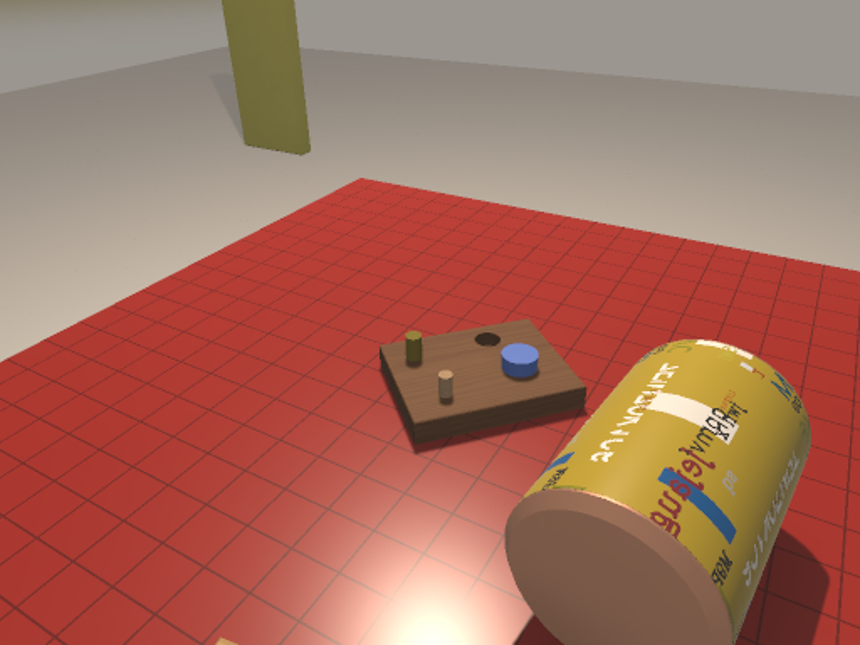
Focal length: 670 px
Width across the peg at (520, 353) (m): 0.019
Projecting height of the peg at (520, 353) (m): 0.008
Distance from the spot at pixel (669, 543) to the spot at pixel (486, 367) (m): 0.178
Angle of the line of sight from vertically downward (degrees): 59
